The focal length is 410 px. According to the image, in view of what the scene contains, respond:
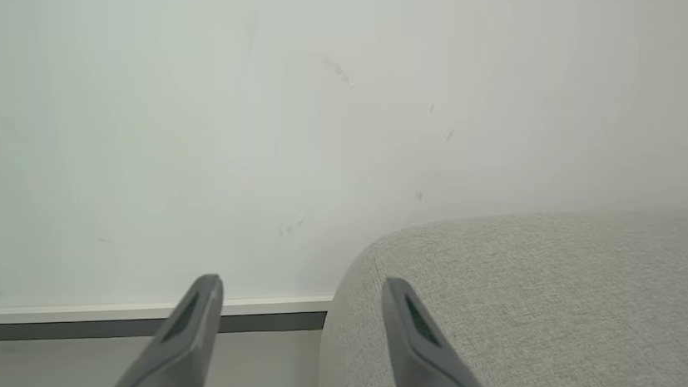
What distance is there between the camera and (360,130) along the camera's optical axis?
0.577 m

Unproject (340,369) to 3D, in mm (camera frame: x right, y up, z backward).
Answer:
(-2, -137, -301)

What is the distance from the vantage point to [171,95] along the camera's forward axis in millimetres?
521

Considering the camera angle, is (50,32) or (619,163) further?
(619,163)

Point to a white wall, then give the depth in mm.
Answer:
(190, 97), 527 mm

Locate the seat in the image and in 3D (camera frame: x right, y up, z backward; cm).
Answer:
(606, 347), at (14.2, -8.3, -21.8)

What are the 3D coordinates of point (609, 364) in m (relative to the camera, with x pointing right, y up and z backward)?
(0.138, -0.088, -0.208)

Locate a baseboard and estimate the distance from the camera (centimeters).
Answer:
(24, 317), 60.0 centimeters

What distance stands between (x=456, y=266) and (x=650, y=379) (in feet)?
0.434

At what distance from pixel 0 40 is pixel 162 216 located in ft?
0.923

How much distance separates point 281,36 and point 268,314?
0.429 m

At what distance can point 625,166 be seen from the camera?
0.657 meters

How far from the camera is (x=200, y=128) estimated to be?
54.3 centimetres

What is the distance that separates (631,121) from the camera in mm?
627

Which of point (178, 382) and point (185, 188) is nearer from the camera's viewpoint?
point (178, 382)

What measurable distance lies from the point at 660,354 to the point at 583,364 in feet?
0.132

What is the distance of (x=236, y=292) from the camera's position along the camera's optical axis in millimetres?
655

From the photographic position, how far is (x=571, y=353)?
217mm

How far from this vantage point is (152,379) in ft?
0.229

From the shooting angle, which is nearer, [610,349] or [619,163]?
[610,349]
